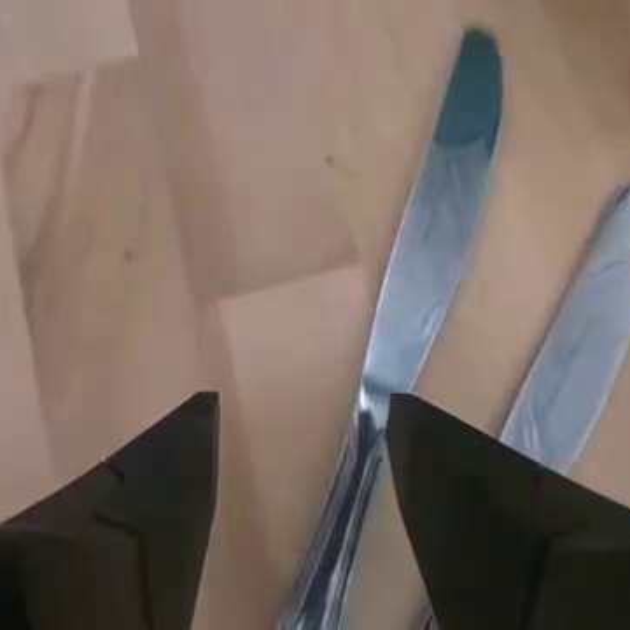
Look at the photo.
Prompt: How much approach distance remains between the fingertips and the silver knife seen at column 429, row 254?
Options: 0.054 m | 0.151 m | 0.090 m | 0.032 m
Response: 0.054 m

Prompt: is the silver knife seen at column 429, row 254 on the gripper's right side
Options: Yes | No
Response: Yes

